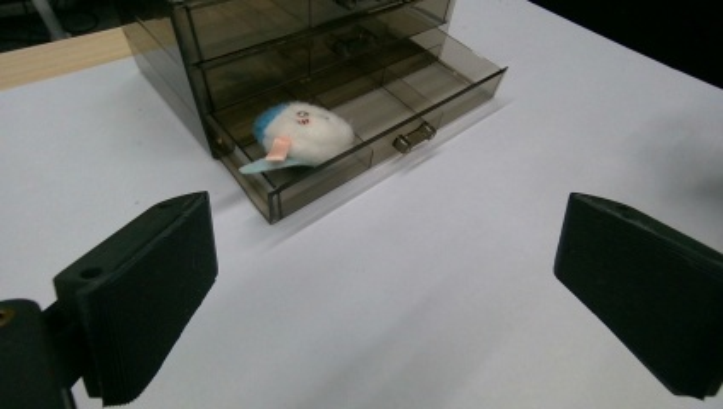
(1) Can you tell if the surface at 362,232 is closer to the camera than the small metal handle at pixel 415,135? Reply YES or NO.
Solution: YES
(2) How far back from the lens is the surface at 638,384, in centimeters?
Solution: Maybe 18.6 cm.
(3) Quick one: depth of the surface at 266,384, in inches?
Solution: The camera is 6.7 in from the surface at 266,384.
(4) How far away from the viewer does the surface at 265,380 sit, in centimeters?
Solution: Roughly 17.0 cm.
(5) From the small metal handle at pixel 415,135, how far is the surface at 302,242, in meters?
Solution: About 0.113 m.
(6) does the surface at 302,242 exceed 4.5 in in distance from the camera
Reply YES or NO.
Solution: YES
